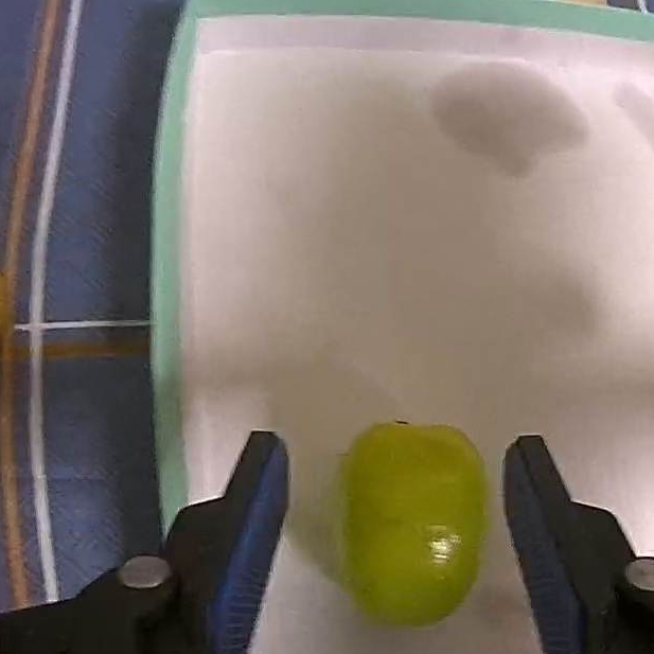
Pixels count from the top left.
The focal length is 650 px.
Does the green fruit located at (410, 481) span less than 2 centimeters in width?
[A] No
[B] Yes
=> A
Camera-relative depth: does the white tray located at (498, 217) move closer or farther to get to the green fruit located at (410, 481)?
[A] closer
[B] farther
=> A
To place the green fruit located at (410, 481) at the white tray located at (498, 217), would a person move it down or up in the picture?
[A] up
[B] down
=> A
